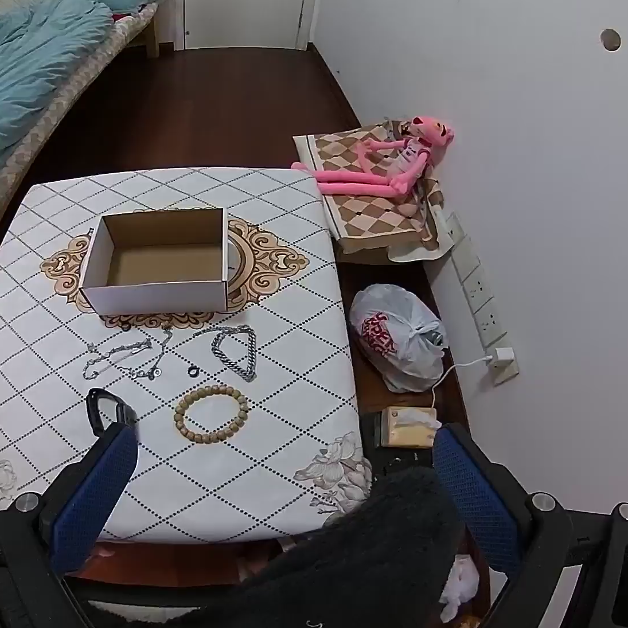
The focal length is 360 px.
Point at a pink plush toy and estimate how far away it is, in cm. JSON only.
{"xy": [409, 158], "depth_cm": 83.7}
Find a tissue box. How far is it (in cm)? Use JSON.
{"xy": [408, 425], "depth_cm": 77.0}
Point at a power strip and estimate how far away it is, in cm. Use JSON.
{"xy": [480, 291], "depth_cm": 74.8}
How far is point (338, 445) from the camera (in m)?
0.393
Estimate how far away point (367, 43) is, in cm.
113.8
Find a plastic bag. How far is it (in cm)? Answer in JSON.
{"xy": [397, 336], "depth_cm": 77.5}
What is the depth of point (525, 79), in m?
0.461
